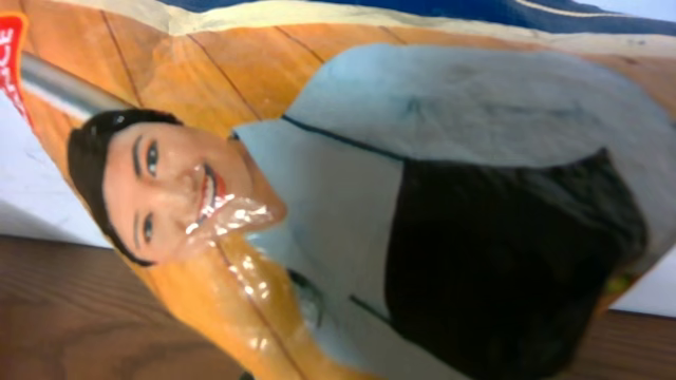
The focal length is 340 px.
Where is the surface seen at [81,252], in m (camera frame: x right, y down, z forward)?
(-0.281, 0.071, 0.376)

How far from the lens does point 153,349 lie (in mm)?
280

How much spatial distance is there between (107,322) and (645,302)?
1.356ft

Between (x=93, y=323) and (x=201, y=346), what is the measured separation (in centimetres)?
12.0

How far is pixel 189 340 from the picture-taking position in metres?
0.279

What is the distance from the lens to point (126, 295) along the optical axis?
0.324m

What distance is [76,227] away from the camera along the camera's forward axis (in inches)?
13.78

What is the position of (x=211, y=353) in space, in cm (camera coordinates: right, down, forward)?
(-9.6, 12.9, 26.6)

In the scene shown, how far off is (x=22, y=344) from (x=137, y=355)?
5.02 inches

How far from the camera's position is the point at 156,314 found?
302 millimetres

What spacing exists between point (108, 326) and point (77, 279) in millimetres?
84

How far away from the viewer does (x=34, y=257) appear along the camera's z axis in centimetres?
38.9

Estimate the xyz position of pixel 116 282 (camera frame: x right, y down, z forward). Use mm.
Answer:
(-216, 93, 336)

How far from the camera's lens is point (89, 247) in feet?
1.244

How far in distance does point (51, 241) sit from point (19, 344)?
0.129 metres

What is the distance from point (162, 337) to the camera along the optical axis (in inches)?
11.24

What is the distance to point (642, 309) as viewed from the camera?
0.713 ft
